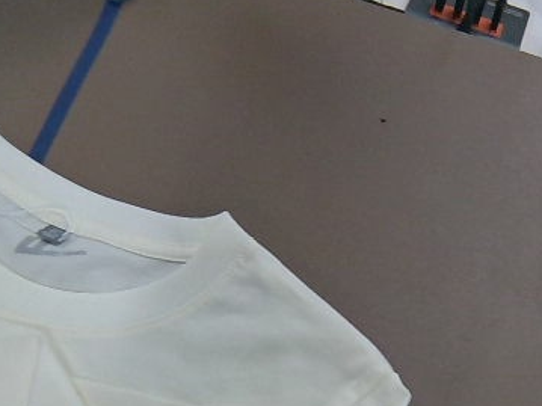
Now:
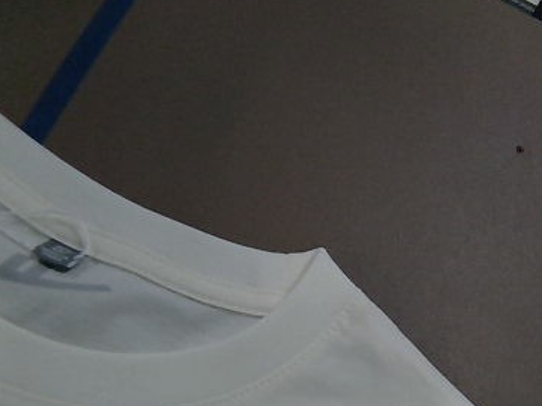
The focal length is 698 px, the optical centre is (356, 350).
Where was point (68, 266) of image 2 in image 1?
[59, 241]
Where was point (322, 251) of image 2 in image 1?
[226, 213]
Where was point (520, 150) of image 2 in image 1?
[383, 120]
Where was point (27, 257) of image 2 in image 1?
[35, 237]
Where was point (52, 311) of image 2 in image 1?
[51, 271]
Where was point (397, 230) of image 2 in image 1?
[285, 192]
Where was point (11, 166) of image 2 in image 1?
[22, 180]
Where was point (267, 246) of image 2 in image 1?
[191, 214]
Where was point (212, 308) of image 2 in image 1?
[152, 260]
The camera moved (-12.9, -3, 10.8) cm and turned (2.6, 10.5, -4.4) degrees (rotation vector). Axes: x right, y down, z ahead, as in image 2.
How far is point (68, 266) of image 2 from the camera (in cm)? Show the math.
Match in image 1: (59, 241)
Lens distortion: small
Without the rotation = (59, 241) rotated by (-2.6, -10.5, 4.4) degrees = (-94, 234)
Parallax in x = -94 − 68 = -162 px
Pixels from centre = -94 − 356 = -450 px
Depth = (focal length × move right − pixels from centre × move ahead) ÷ parallax = (698 × (-12.9) − (-450) × 10.8) ÷ (-162) = (-9004.2 − (-4860)) ÷ (-162) = -4144.2 ÷ (-162) = 25.6 cm
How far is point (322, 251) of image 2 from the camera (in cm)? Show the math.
Match in image 1: (226, 213)
Lens distortion: small
Without the rotation = (226, 213) rotated by (-2.6, -10.5, 4.4) degrees = (100, 224)
Parallax in x = 100 − 322 = -222 px
Pixels from centre = 100 − 356 = -256 px
Depth = (focal length × move right − pixels from centre × move ahead) ÷ parallax = (698 × (-12.9) − (-256) × 10.8) ÷ (-222) = (-9004.2 − (-2764.8)) ÷ (-222) = -6239.4 ÷ (-222) = 28.1 cm
